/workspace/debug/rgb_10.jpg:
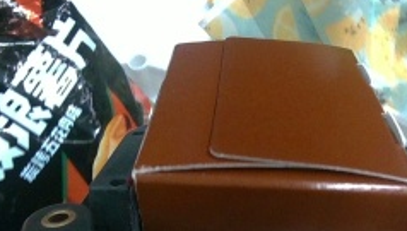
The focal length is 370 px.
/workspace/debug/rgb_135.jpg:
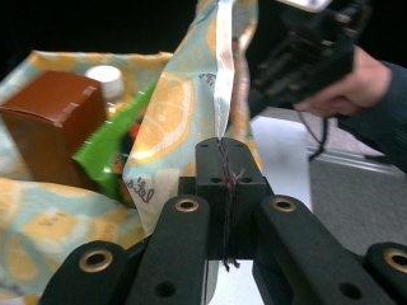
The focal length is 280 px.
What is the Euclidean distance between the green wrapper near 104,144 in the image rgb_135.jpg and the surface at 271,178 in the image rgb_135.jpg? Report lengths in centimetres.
25 centimetres.
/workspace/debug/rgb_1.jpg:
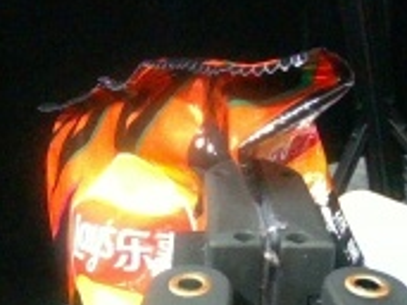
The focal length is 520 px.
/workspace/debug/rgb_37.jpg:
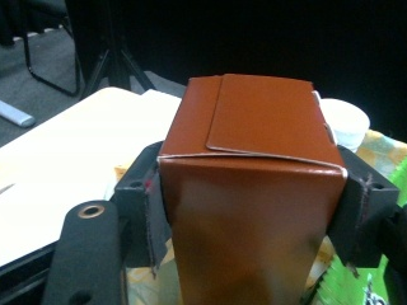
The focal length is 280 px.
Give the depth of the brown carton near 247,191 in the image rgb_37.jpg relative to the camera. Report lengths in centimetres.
8 centimetres.
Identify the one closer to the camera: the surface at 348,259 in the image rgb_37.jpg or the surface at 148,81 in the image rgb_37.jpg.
The surface at 348,259 in the image rgb_37.jpg.
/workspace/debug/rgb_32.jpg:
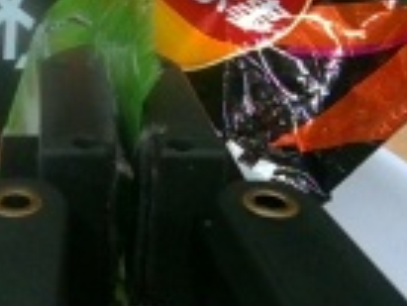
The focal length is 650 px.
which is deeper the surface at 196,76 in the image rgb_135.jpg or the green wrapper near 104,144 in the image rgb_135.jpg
The green wrapper near 104,144 in the image rgb_135.jpg.
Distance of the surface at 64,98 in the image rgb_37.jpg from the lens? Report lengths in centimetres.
150 centimetres.
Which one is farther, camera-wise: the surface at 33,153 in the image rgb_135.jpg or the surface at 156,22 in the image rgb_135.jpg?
The surface at 156,22 in the image rgb_135.jpg.
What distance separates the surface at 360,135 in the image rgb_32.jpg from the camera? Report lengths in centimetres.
17 centimetres.
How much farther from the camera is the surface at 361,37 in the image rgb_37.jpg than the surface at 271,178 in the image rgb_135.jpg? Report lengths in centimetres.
49 centimetres.
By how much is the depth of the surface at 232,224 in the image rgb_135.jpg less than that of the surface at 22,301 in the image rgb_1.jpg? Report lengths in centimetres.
115 centimetres.
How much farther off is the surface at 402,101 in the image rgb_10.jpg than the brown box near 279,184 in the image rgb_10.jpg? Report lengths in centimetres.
15 centimetres.
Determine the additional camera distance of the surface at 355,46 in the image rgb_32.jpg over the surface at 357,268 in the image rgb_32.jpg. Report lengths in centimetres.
11 centimetres.
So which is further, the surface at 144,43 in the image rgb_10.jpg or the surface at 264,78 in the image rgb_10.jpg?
The surface at 144,43 in the image rgb_10.jpg.
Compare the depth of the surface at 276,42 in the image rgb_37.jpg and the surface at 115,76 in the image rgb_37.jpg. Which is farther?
The surface at 115,76 in the image rgb_37.jpg.
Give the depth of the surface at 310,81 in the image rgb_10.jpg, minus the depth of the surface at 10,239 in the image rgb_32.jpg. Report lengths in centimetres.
3 centimetres.
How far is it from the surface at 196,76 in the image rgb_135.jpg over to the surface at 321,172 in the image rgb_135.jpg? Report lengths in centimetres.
118 centimetres.
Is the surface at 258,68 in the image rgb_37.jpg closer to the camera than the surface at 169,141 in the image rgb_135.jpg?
No.
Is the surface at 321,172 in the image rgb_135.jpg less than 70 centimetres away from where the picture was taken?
No.
